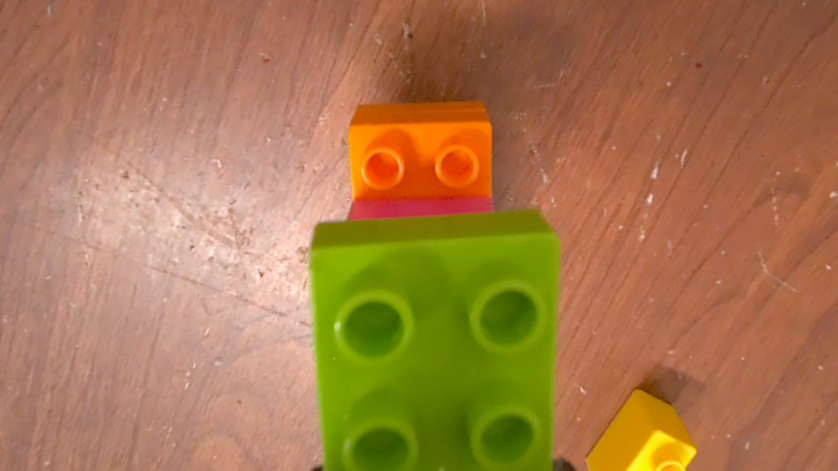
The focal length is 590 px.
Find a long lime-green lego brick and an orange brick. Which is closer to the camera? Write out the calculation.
Long lime-green lego brick: pixel (437, 380), depth ≈ 7.6 cm
Orange brick: pixel (420, 151), depth ≈ 13.3 cm
Depths: 7.6 < 13.3
Closer to the camera: long lime-green lego brick
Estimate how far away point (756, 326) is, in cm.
19.1
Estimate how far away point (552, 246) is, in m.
0.075
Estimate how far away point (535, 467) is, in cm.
8.1
